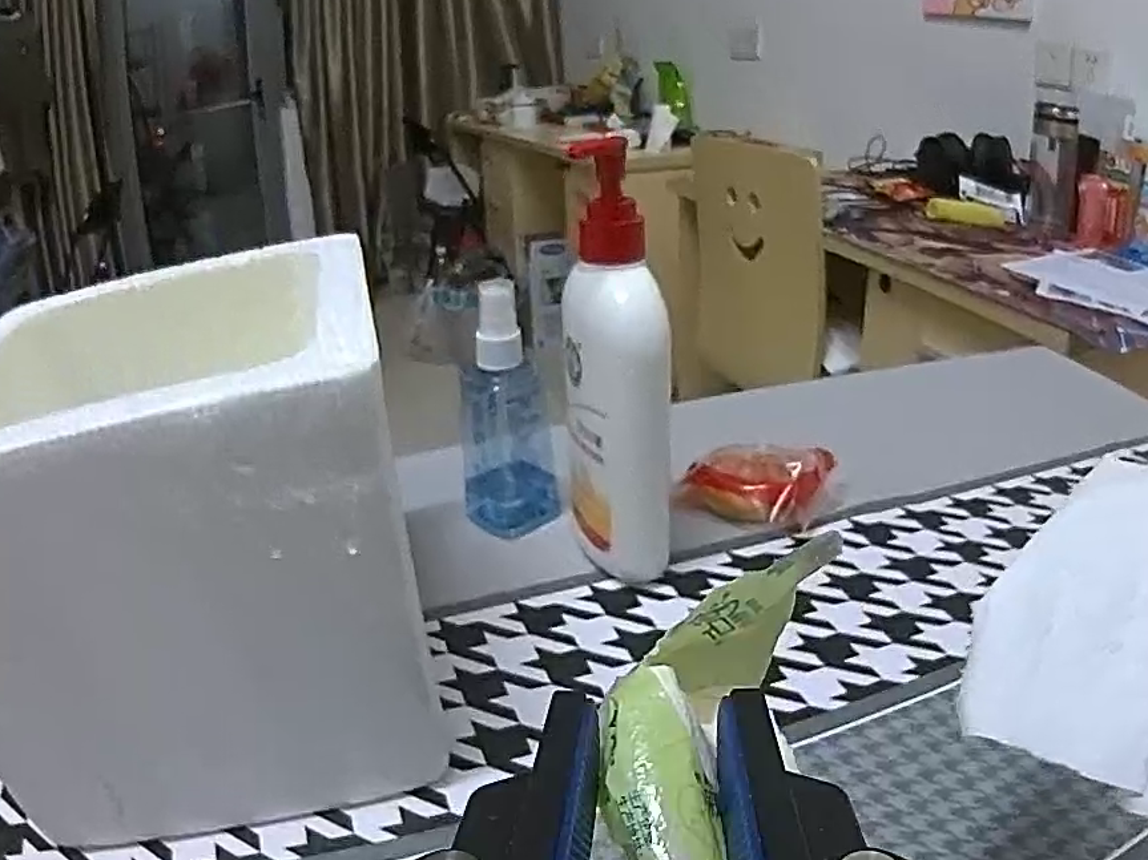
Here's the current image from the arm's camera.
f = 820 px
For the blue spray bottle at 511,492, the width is 4.1 centimeters.
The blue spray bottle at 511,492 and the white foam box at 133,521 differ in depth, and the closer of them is the white foam box.
